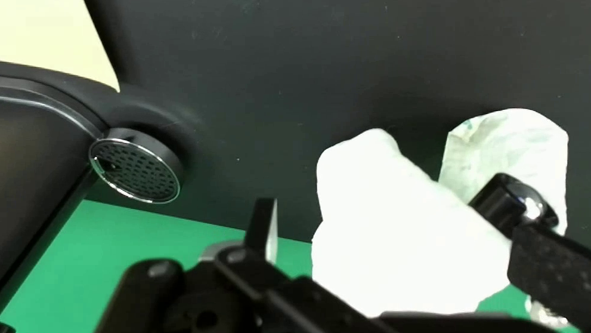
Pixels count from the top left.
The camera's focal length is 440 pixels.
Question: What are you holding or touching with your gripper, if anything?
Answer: Unclear; possibly the bright white item

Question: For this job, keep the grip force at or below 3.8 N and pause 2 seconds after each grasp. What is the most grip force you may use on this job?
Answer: The most grip force I may use is 3.8 N.

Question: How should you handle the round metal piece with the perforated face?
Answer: Hold it gently by its rim and avoid pressing on the perforated face.

Question: Which is nearer in depth, the cloth at (401,242) or pixel (92,222)? Reply in plain English.
Answer: Looking at the cloth at (401,242) and pixel (92,222), the camera sits closer to the cloth at (401,242).

Question: Along the viewing direction, how far away is pixel (402,237)? No need to be exact. Reply in plain English.
Answer: The image puts pixel (402,237) at a depth of 20 cm.

Question: How far does the camera sit from pixel (201,111)? No need to be exact. Reply in plain English.
Answer: The image puts pixel (201,111) at a depth of 39 cm.

Question: Can you tell how far pixel (158,176) is from the camera? No need to be exact. Reply in plain English.
Answer: Measured from the camera, pixel (158,176) is 42 cm away.

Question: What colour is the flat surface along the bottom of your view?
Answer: It is bright green.

